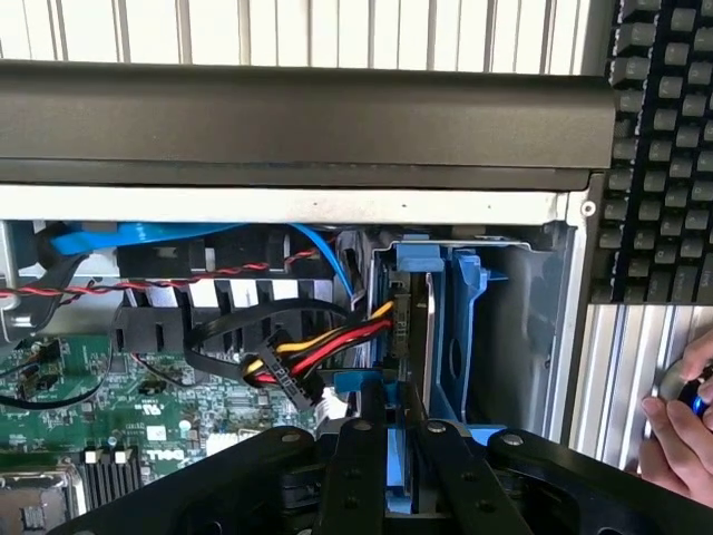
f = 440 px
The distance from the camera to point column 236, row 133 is 5 inches.
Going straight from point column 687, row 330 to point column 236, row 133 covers 15 inches.
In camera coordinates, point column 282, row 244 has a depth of 8 inches.
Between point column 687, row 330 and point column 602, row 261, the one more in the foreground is point column 602, row 261.
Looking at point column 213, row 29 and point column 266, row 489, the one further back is point column 213, row 29.
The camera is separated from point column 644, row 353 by 14 inches.
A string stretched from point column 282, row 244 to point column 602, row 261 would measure 9 inches.
